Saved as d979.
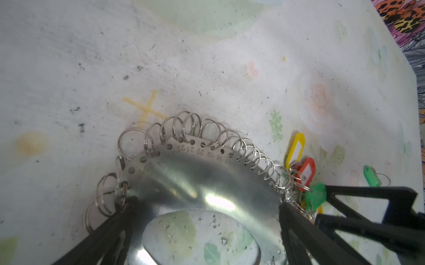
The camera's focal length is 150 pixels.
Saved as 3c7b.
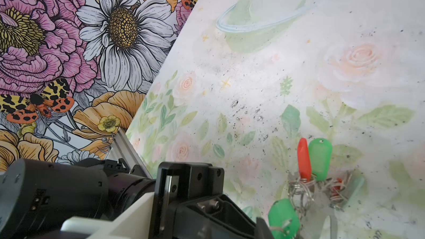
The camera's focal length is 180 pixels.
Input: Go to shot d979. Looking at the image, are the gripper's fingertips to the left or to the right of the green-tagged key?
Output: left
